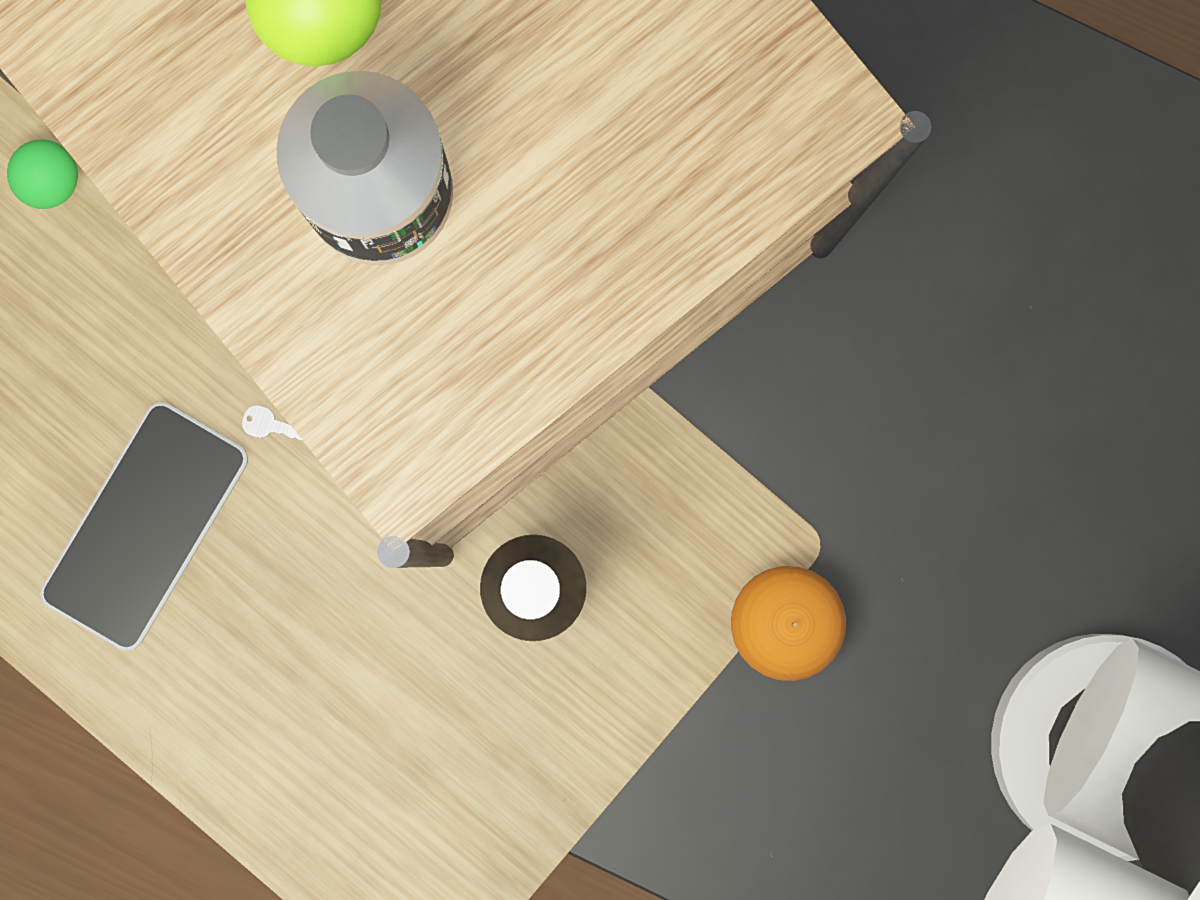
- Where along the depth axis is the key at pixel <265, 423>, counting from the camera?
- The depth is 4.6 feet.
- Not the pixel distance, the real one: how far is the phone at pixel <144, 526> from the bottle at pixel <366, 167>?
- roughly 1.9 feet
- From the camera's point of view, which is nearer: the bottle at pixel <366, 167> or the ball at pixel <42, 174>?
- The bottle sits closer.
- Estimate the true distance between the ball at pixel <42, 174> and the key at pixel <265, 423>.
- Close to 0.7 feet.
- More than 2 feet between the camera and the phone at pixel <144, 526>?
- yes
- Checking: how far is the surface at <775, 184> from my camera right now?
- The surface at <775, 184> sits about 3.4 feet away.
- Could you estimate how far the surface at <389, 7> is from the camera?
- 3.4 feet from the camera.
